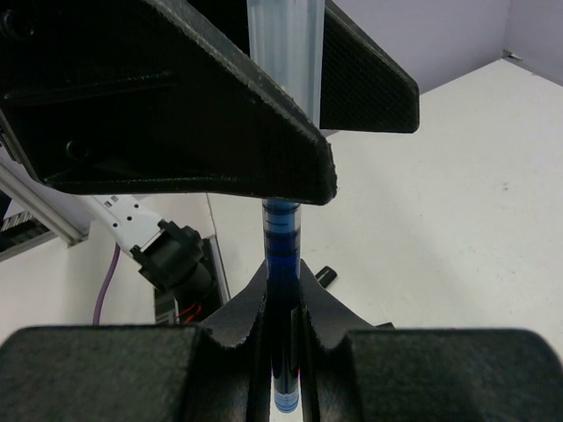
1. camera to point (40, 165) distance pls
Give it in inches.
About 3.6 in
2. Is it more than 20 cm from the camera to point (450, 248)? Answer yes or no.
Yes
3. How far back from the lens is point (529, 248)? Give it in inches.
About 17.9 in
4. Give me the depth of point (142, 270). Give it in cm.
About 45.7 cm
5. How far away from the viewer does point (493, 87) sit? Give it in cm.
About 68.8 cm
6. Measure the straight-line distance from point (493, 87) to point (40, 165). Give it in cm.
About 80.4 cm
